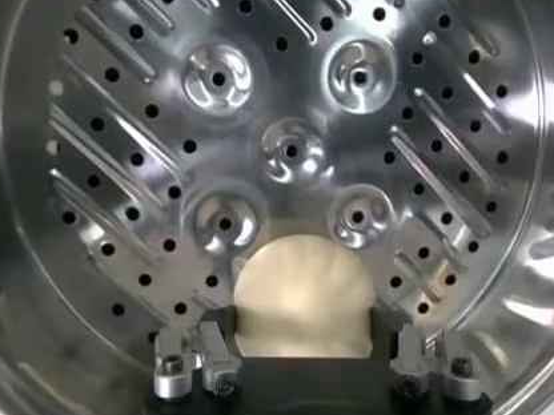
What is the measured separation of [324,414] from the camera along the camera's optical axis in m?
0.132

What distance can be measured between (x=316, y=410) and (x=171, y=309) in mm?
122

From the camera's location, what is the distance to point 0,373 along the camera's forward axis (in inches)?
6.34

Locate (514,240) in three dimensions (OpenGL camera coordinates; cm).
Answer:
(13.8, -1.9, -25.0)

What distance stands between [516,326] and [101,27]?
24.9 centimetres

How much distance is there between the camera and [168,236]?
0.227 m

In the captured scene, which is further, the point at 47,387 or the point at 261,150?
the point at 261,150

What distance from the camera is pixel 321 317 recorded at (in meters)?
0.223

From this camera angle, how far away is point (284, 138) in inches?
8.83

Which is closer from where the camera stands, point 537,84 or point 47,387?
point 47,387

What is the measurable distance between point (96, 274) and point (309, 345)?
11.5 centimetres

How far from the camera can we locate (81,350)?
0.204 metres

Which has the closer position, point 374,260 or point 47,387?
point 47,387

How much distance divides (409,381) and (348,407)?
2.5 cm

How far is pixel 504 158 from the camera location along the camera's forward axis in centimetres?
24.5

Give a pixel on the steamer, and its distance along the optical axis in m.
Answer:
(116,166), 0.217 m

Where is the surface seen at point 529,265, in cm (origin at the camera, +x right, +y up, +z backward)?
(13.8, -3.2, -23.6)

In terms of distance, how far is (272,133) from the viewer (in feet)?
0.732

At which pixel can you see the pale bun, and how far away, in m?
(301, 299), 0.225 m
